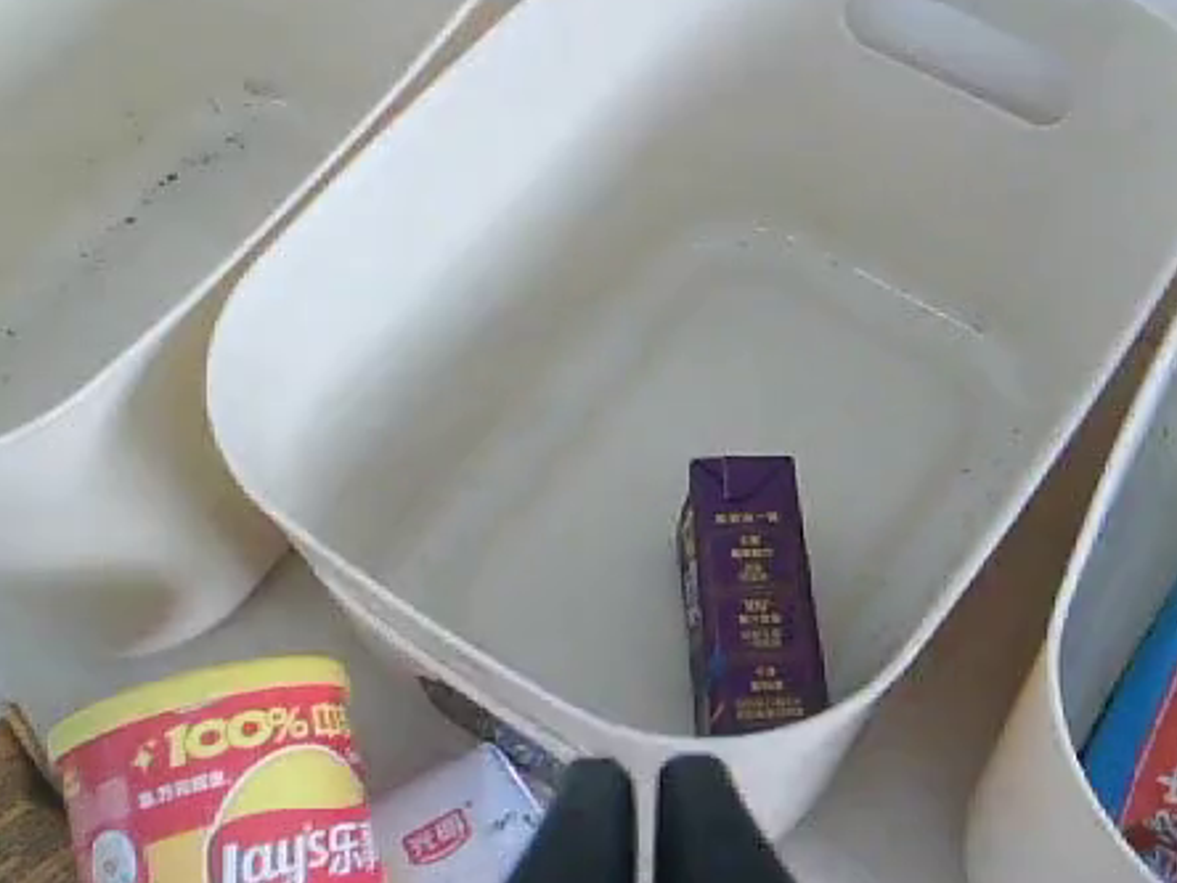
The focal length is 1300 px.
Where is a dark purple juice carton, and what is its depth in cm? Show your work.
Position in the image: (759, 674)
Edges: (685, 600), (809, 587)
Span in pixels = √((809 − 685)² + (600 − 587)²) = 125 px
Real span ≈ 3.7 cm
Distance from the camera = focal length × real span / span in pixels = 1300 × 3.7 / 125 = 38.5 cm
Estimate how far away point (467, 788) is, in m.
0.351
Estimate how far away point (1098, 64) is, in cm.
36.4
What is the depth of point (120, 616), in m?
0.385
